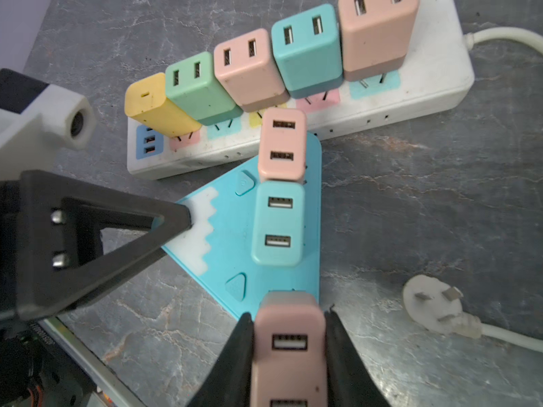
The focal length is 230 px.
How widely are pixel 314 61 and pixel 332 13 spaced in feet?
0.084

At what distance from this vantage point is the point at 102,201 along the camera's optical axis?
0.443ft

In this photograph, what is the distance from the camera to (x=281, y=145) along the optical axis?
11.4 centimetres

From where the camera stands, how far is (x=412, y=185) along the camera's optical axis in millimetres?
171

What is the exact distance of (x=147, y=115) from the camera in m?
0.184

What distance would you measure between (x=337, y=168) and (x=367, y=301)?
0.102m

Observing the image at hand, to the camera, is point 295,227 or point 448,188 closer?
point 295,227

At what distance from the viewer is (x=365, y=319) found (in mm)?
172

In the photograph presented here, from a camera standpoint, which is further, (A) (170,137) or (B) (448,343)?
(A) (170,137)

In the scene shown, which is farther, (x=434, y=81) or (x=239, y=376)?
(x=434, y=81)

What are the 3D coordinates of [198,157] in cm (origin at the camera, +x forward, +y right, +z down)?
(21.1, -6.6, -3.9)

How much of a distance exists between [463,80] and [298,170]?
13.0cm

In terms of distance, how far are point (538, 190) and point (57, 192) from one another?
29.3 cm

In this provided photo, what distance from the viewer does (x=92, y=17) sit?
342 millimetres

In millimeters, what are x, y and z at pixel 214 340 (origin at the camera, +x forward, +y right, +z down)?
(213, -51, 116)

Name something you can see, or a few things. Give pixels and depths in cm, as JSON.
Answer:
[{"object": "pink plug", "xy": [290, 338], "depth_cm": 8.2}, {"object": "teal plug", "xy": [277, 224], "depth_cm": 11.0}, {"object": "white power strip", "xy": [434, 81], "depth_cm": 14.7}, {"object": "loose white plug", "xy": [434, 303], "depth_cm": 14.0}]

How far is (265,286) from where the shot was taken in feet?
0.440

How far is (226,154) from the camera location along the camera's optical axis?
206 mm
